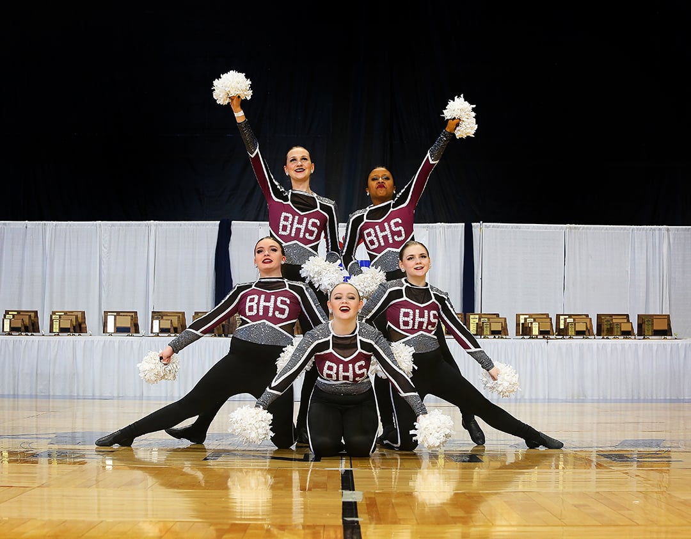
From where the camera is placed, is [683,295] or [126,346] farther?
[683,295]

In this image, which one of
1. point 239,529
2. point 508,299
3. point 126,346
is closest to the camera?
point 239,529

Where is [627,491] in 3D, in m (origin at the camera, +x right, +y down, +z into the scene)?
(1.16, 0.92, 3.12)

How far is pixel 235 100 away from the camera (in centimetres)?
470

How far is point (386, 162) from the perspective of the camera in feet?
34.1

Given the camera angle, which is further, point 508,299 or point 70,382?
point 508,299

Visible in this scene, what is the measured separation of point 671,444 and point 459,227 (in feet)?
17.9

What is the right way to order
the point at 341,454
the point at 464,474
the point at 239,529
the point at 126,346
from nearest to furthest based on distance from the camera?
1. the point at 239,529
2. the point at 464,474
3. the point at 341,454
4. the point at 126,346

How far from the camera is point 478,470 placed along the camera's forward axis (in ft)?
12.1

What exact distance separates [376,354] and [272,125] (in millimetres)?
6865

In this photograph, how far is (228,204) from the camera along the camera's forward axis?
34.3ft

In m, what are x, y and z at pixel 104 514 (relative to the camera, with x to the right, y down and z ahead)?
(-0.83, 0.85, 2.62)

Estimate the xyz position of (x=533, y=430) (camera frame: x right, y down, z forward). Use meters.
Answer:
(1.13, 0.96, 4.52)

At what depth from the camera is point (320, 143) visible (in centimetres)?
1046

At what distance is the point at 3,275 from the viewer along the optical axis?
33.1ft

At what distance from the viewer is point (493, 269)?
990 cm

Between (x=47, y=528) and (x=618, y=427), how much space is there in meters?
4.49

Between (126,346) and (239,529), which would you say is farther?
(126,346)

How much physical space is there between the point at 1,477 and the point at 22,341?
5.25 metres

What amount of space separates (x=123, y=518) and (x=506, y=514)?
1.32 metres

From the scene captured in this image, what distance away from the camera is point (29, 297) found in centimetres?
1009

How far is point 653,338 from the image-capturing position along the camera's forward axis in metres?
8.48

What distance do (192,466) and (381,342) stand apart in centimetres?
120
